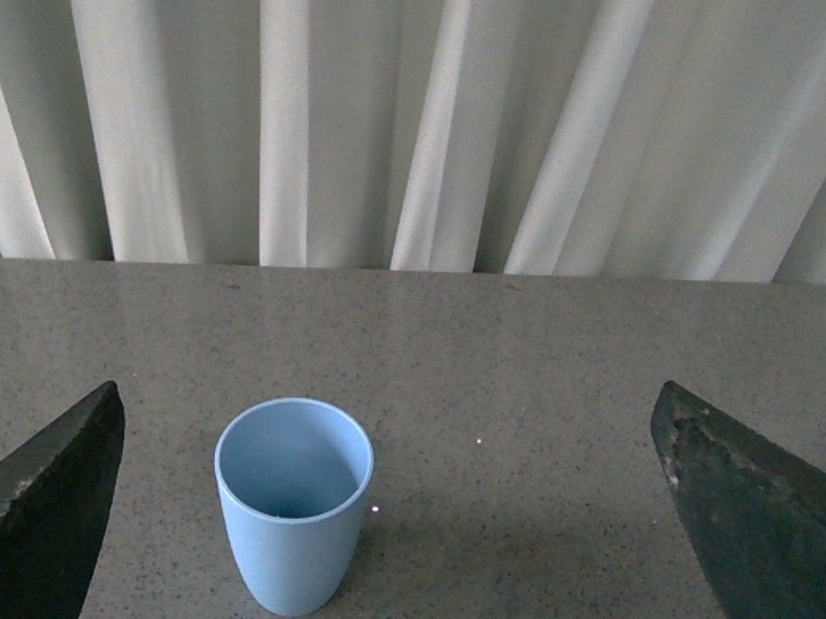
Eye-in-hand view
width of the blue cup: 7cm.
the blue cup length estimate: 11cm.
